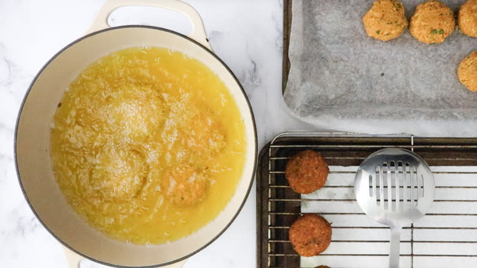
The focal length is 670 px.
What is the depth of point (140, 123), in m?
0.796
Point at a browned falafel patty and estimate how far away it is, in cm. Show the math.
Pixel: (306, 172)
Edge pixels: (292, 188), (321, 156)
Span in the image = √((321 − 292)² + (188 − 156)²) = 43 px
Real span ≈ 5.2 cm
Distance from the camera = focal length × real span ÷ span in the image = 670 × 5.2 ÷ 43 = 81.0 cm
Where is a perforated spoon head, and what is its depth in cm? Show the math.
Pixel: (394, 186)
Edge pixels: (357, 171), (432, 202)
Span in the image = √((432 − 357)² + (202 − 171)²) = 81 px
Real span ≈ 9.7 cm
Distance from the camera = focal length × real span ÷ span in the image = 670 × 9.7 ÷ 81 = 80.2 cm
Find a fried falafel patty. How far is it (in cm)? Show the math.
Pixel: (186, 185)
Edge pixels: (165, 180), (207, 191)
Span in the image = √((207 − 165)² + (191 − 180)²) = 43 px
Real span ≈ 5.1 cm
Distance from the camera = focal length × real span ÷ span in the image = 670 × 5.1 ÷ 43 = 79.5 cm
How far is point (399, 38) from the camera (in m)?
0.852
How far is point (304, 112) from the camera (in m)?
0.834
